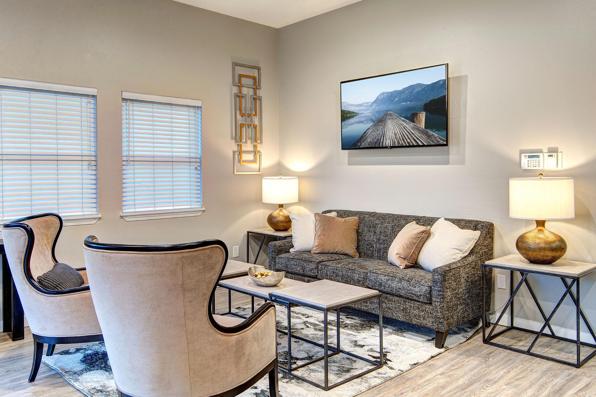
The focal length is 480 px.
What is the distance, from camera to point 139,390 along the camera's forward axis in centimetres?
204

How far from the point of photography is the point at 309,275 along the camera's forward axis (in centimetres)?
422

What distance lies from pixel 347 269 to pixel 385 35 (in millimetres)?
2303

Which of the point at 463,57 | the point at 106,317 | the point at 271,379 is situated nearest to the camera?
the point at 106,317

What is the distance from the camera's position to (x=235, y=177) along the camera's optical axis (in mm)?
5377

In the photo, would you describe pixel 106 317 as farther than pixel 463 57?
No

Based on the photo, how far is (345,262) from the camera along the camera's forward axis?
4124mm

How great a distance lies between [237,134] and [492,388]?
3.68 meters

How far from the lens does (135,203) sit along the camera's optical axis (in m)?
4.61

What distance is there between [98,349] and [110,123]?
209 centimetres

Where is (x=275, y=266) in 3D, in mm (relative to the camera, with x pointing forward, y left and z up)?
(4618, 214, -660)

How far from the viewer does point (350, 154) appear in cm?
497

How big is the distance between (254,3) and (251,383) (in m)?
3.89

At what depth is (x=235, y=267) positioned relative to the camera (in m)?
3.68

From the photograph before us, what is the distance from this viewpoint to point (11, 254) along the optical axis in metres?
2.75

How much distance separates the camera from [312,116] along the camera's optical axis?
17.6 feet

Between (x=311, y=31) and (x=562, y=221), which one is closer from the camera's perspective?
(x=562, y=221)

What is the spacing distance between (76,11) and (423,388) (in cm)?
402

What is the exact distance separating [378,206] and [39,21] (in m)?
3.36

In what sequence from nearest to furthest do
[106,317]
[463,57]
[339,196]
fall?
[106,317] < [463,57] < [339,196]

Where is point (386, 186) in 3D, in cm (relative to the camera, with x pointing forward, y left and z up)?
(463, -86, 11)

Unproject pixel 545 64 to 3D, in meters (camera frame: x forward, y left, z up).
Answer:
(3.53, -1.84, 0.99)

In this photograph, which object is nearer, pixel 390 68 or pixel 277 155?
pixel 390 68
